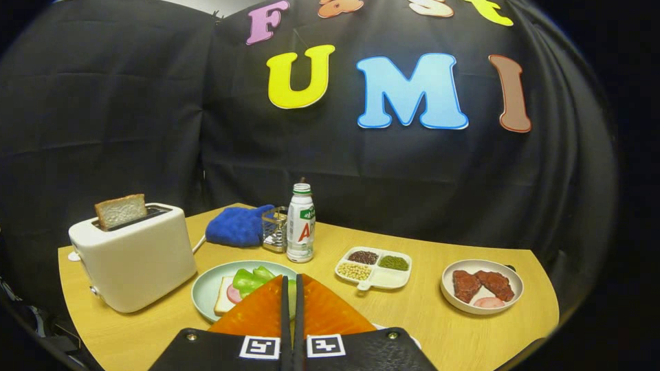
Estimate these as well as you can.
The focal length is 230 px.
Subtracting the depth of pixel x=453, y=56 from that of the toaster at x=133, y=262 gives -12.7 in.
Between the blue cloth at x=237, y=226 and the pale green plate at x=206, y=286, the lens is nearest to the pale green plate.
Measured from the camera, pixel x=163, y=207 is 13.5 in away.
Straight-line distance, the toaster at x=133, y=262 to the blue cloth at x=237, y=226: 13.2 in.
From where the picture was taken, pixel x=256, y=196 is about 37.1 in away.
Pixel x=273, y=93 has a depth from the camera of 33.0 in.
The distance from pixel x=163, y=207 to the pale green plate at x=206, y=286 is 7.5 in.
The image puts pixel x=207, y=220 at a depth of 27.1 in.
